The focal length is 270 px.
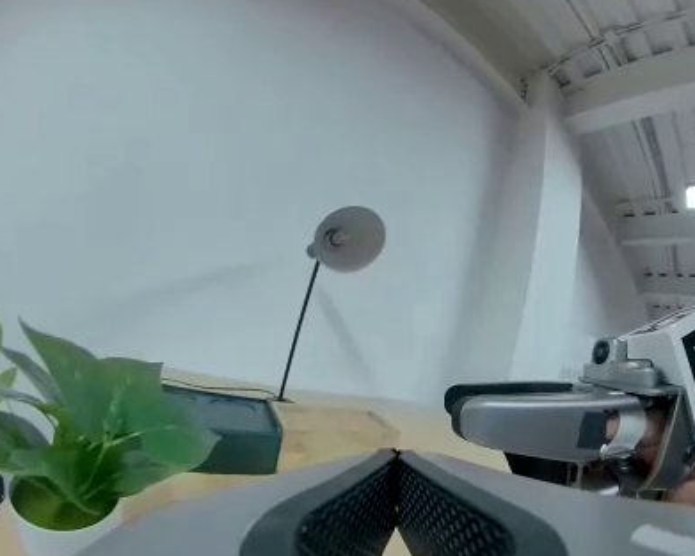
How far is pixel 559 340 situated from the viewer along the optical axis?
3.743 ft

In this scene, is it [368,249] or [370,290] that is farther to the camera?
[370,290]

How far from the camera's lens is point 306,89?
908 mm

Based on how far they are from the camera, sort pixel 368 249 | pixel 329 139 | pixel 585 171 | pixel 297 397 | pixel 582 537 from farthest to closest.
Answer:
pixel 585 171 > pixel 329 139 > pixel 297 397 > pixel 368 249 > pixel 582 537

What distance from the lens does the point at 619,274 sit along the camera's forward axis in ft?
7.466

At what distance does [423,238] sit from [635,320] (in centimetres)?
429.2

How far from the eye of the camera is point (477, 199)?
1.241 meters

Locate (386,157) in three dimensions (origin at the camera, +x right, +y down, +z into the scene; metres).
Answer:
(0.143, -0.479, 1.034)

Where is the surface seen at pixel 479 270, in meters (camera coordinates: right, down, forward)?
(0.641, -0.050, 1.228)

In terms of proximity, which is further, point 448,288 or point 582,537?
point 448,288

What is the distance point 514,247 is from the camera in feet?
3.833

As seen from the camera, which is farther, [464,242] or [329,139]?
[464,242]

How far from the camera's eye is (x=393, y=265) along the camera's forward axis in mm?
1030

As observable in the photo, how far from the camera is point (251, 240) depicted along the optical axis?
829mm

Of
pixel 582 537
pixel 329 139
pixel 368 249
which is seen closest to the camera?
pixel 582 537

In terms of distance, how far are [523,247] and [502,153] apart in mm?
614

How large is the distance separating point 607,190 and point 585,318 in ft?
4.465

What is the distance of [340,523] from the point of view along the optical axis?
0.057 m

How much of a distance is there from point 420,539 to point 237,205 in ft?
2.924

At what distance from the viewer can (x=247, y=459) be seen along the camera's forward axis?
32.6 cm

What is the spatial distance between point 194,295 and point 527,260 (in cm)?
132.1

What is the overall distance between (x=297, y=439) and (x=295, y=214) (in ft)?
2.287

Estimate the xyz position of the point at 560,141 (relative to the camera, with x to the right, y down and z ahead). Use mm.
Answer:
(1224, -888, 1267)
